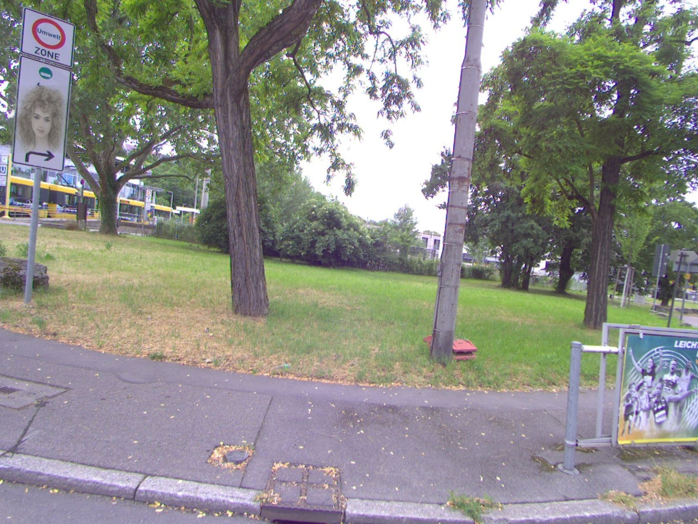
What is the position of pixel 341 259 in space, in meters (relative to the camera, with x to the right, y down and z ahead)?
(-0.40, -0.15, 24.52)

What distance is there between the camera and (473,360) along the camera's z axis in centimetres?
571

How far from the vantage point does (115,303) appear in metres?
7.01

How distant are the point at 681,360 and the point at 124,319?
6.62 m

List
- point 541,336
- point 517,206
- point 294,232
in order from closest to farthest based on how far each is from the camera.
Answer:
point 541,336 < point 294,232 < point 517,206

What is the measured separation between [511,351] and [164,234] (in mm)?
34428

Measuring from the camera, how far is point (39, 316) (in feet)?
19.7

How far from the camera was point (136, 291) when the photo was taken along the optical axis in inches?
325

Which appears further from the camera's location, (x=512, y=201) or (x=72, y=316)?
(x=512, y=201)

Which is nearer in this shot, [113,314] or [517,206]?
[113,314]

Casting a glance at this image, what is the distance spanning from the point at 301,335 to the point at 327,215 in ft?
57.9

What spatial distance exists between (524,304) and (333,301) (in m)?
7.83

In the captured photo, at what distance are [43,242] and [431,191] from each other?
65.5 ft

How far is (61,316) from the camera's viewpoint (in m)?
5.92

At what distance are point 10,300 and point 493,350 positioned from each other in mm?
7251

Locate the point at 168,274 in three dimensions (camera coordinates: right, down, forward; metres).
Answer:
(-4.65, 0.30, 11.25)

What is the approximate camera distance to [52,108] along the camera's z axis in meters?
6.27

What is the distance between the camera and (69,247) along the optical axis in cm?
1549

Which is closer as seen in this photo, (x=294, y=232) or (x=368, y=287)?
(x=368, y=287)

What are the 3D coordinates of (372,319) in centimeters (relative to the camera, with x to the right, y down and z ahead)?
(47, 109, 843)

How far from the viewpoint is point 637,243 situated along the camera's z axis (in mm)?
21588

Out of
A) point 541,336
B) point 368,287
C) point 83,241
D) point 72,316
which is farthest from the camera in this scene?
point 83,241

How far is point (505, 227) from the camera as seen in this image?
27.2 meters
